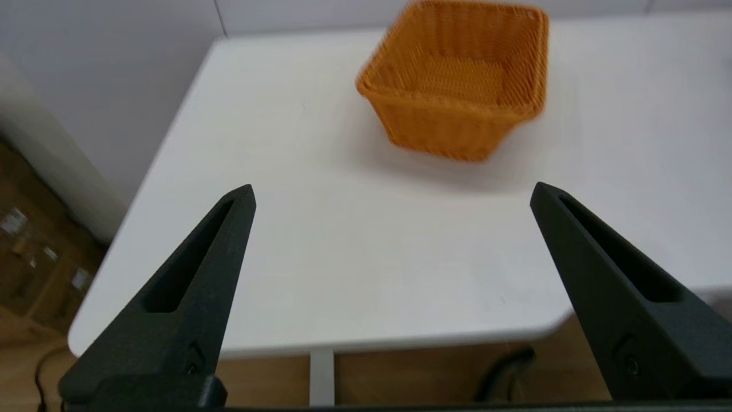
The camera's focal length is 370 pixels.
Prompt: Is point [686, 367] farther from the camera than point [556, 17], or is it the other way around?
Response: point [556, 17]

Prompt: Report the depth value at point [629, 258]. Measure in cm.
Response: Its depth is about 8.7 centimetres.

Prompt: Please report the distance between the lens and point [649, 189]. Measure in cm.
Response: 40.1 centimetres, roughly.

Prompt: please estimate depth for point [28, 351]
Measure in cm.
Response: Estimated at 95.3 centimetres.

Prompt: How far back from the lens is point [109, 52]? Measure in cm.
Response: Roughly 67.7 centimetres.

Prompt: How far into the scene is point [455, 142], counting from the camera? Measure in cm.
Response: Point [455, 142] sits about 40.9 centimetres away.

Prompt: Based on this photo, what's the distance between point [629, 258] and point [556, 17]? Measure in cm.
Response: roughly 77.5 centimetres

